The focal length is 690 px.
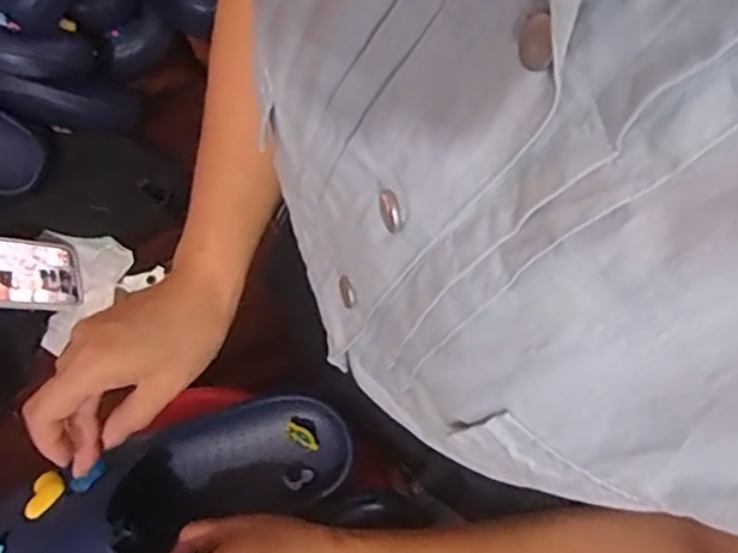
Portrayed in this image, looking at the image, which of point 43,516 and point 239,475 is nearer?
point 43,516

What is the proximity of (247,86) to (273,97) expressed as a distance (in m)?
0.160

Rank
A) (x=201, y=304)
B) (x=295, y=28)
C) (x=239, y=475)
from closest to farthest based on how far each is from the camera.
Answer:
(x=295, y=28)
(x=201, y=304)
(x=239, y=475)

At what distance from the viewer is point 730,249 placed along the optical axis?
0.158m

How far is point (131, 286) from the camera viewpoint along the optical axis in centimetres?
82.6

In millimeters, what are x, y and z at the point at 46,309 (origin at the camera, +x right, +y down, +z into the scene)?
(-369, 38, 795)

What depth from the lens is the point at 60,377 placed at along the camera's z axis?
1.264 ft

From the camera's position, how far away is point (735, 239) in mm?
157

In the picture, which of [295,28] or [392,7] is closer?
[392,7]

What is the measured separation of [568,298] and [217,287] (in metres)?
0.274

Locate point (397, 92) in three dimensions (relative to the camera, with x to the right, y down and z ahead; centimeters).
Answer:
(0.9, -5.9, 22.2)

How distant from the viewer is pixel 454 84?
0.207m

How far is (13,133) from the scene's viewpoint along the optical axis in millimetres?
786

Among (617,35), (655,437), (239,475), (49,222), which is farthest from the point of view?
(49,222)

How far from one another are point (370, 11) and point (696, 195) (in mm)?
115

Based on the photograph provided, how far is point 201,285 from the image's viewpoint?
41.8cm

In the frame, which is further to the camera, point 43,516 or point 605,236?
point 43,516

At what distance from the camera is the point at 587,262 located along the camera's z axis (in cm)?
18.5

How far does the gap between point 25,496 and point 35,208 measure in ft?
1.384

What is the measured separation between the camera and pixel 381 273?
26.1 cm

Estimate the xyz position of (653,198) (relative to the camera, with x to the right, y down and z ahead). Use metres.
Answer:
(0.071, -0.020, 0.172)

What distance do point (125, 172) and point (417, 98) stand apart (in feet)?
2.320

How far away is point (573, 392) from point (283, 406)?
0.318 m
